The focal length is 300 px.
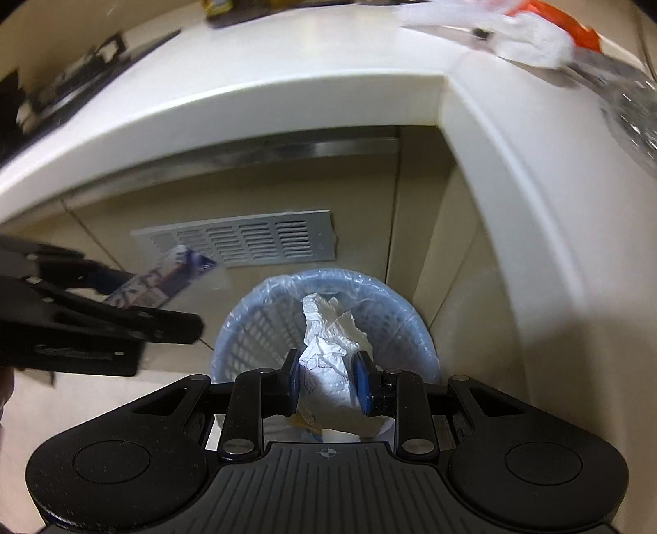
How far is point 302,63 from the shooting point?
165 mm

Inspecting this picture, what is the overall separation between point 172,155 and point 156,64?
0.188m

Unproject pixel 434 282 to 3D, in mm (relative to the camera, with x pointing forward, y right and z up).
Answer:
(304, 114, 2)

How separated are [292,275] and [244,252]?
0.063m

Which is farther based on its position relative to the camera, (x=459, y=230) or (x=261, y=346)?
(x=261, y=346)

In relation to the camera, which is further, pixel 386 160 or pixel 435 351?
pixel 435 351

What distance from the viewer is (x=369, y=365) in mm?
109

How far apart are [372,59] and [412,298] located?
310 millimetres

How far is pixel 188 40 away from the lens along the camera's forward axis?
30.9 cm

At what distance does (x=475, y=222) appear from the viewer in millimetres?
187

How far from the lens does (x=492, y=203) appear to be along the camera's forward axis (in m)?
0.113

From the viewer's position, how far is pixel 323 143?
0.212 metres

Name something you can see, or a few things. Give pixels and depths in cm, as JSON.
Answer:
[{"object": "bin", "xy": [267, 326], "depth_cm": 37.0}]

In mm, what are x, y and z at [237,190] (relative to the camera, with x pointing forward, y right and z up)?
(256, -77, 83)

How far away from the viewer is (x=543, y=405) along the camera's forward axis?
78 mm

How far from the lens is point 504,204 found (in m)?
0.103

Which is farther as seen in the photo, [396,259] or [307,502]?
[396,259]

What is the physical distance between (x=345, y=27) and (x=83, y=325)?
327mm
